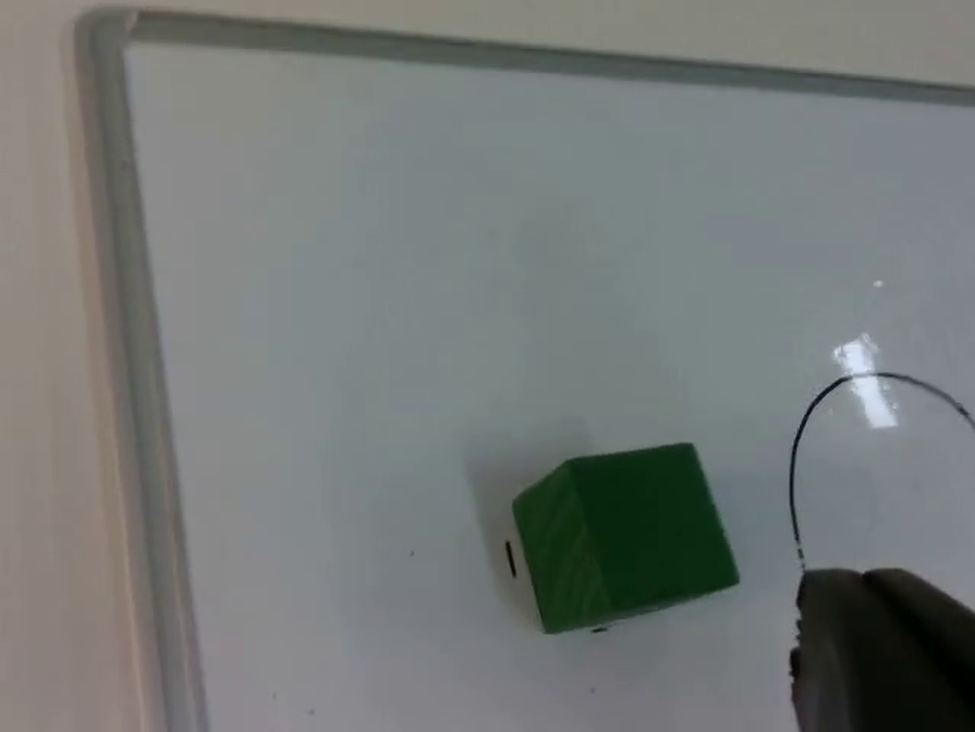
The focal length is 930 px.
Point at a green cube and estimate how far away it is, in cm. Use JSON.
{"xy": [620, 532], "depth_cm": 28.9}
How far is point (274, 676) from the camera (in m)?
0.280
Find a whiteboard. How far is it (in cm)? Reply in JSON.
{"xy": [421, 273], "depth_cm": 36.3}
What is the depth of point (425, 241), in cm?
37.1
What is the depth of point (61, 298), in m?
0.309
